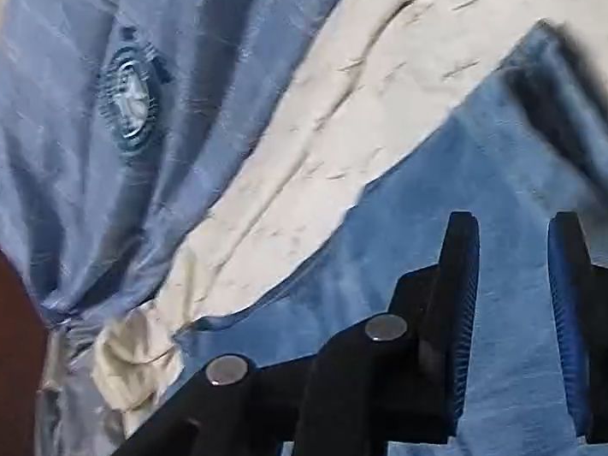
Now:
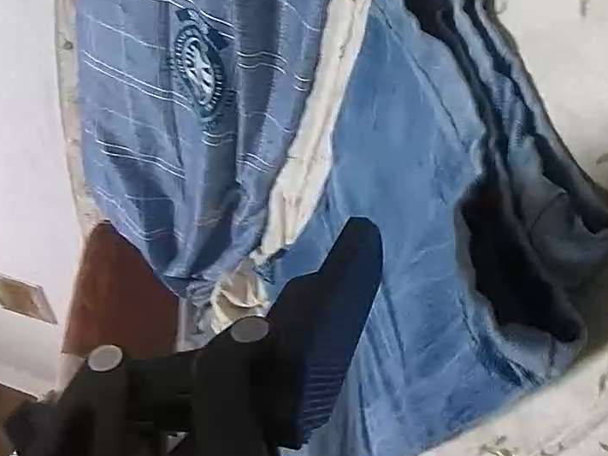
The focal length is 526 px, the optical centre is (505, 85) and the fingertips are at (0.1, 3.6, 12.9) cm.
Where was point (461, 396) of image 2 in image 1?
out of view
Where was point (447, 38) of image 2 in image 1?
[580, 162]
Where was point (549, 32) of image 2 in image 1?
out of view
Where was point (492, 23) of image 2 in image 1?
out of view
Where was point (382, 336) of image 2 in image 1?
out of view
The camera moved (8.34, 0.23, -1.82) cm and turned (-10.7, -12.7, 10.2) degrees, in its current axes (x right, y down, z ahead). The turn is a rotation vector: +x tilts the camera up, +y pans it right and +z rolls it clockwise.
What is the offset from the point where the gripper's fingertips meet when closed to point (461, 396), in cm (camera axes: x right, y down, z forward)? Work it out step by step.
In image 1: out of view, so can't triangulate
Estimated depth ≈ 14.3 cm
Right of the camera ≈ -1.4 cm
Down from the camera ≈ 9.7 cm
Offset = (right, down, depth) - fingertips = (-1.4, 9.7, 14.3) - (0.1, 3.6, 12.9) = (-1.5, 6.1, 1.4) cm
Would closing now pinch that exact spot? no
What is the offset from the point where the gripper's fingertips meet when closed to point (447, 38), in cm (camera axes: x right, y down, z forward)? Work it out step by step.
In image 1: (580, 162)
Lens distortion: small
Corrected for the turn = (580, 162) rotated by (10.7, 12.7, -10.2) degrees = (708, 39)
Parallax in x = 708 - 447 = 261 px
Pixels from centre = 708 - 505 = 203 px
Depth = (focal length × move right - pixels from centre × move ahead) / parallax = (526 × 8.34 - 203 × (-1.82)) / 261 = (4386.84 - (-369.46)) / 261 = 4756.3 / 261 = 18.2 cm
Right of the camera = (x - centre x) × depth / focal length = (447 - 505) × 18.2 / 526 = -2.0 cm
Down from the camera = (y - centre y) × depth / focal length = (38 - 85) × 18.2 / 526 = -1.6 cm
Offset = (right, down, depth) - fingertips = (-2.0, -1.6, 18.2) - (0.1, 3.6, 12.9) = (-2.1, -5.2, 5.3) cm
Would closing now pinch that exact spot? no
